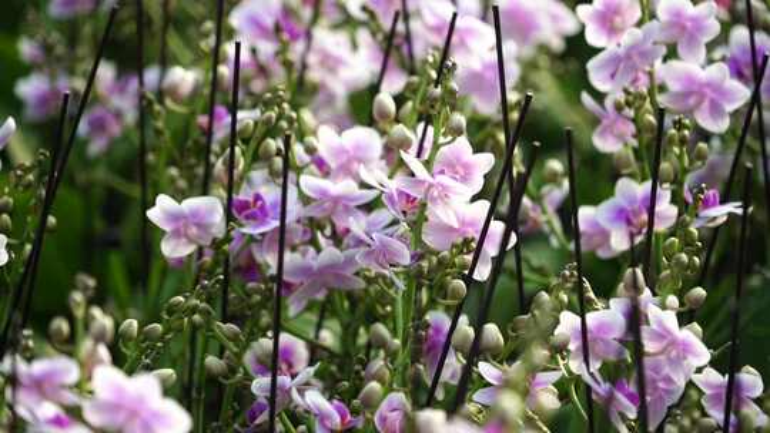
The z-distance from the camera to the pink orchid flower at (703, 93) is 131.5 cm.
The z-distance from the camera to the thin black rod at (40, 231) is 113.6 cm.
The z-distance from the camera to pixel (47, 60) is 170.6 cm.
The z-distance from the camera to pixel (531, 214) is 142.1 cm.
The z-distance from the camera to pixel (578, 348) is 114.5 cm.
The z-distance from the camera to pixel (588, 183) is 167.2 cm.
